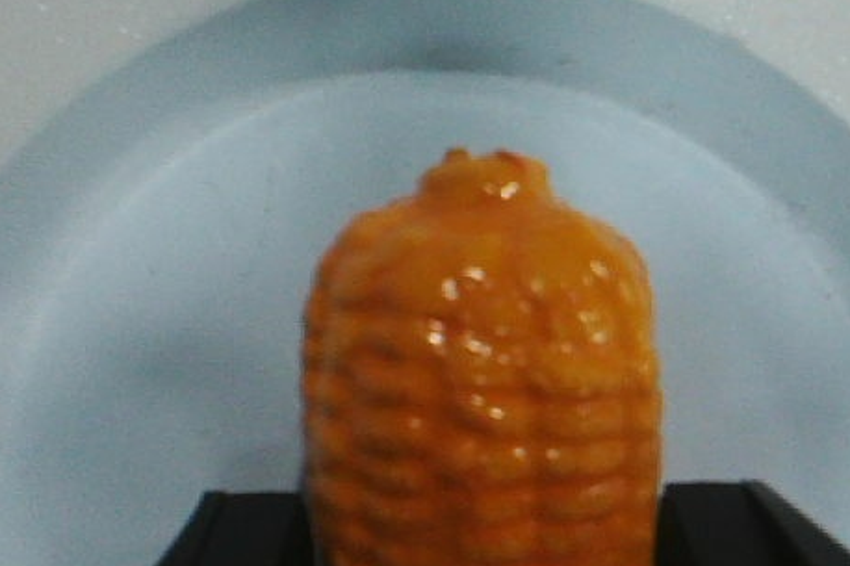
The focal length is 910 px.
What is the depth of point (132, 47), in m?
0.162
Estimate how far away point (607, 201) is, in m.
0.163
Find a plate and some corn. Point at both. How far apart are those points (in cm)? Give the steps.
Plate: pixel (90, 368), depth: about 15.5 cm
Corn: pixel (481, 394), depth: about 10.4 cm
Offset in the image plane: about 6.5 cm
Depth offset = 15.5 - 10.4 = 5.1 cm
Total distance = sqrt(offset in the image plane^2 + depth offset^2) = sqrt(6.5^2 + 5.1^2) = 8.3 cm
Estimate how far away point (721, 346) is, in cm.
16.2
